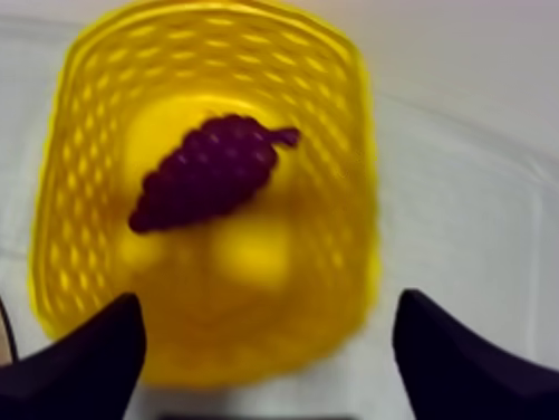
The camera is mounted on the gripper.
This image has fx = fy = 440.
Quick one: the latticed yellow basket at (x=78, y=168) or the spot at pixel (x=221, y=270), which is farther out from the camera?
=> spot at pixel (x=221, y=270)
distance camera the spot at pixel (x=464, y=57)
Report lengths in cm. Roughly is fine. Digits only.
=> 30
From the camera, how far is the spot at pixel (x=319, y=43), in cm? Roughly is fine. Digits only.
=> 26
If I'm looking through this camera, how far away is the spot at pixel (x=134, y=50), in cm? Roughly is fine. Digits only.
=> 25
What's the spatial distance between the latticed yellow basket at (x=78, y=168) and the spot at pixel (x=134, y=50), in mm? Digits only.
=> 83
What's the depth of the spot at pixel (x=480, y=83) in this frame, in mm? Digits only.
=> 321
